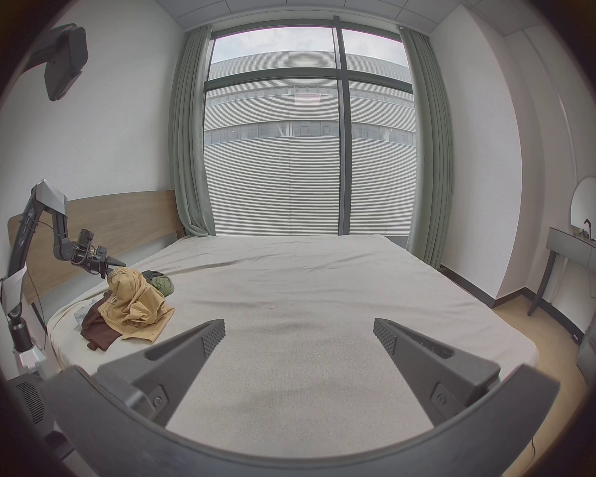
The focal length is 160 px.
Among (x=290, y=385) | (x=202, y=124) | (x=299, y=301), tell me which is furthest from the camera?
(x=202, y=124)

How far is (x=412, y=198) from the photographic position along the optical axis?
4.626 ft

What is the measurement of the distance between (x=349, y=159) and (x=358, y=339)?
1.392 metres

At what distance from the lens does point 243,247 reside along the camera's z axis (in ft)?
3.821

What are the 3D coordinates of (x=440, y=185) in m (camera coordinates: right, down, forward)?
(1.404, -0.526, 1.227)

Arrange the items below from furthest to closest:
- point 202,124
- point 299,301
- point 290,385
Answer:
point 202,124
point 299,301
point 290,385

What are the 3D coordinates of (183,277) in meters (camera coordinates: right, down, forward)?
(-0.585, 0.197, 0.711)

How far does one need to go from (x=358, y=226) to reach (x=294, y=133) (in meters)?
1.090

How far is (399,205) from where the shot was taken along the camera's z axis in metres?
1.435

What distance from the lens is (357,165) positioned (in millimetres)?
1362

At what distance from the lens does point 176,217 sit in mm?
1335

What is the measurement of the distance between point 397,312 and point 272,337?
0.412 m

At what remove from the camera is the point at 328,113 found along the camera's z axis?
1340mm

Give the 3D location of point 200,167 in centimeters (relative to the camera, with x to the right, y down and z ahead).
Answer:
(-91.3, -66.1, 130.4)

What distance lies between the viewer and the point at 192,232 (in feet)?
4.615

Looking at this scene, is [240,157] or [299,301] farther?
[240,157]

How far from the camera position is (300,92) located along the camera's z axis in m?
1.275

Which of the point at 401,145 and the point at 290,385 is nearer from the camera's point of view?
the point at 290,385

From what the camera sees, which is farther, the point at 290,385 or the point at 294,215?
the point at 294,215

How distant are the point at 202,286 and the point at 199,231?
3.278ft

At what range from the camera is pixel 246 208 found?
1.558 m

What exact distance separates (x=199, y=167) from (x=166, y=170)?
0.364 meters

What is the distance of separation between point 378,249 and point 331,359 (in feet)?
3.021
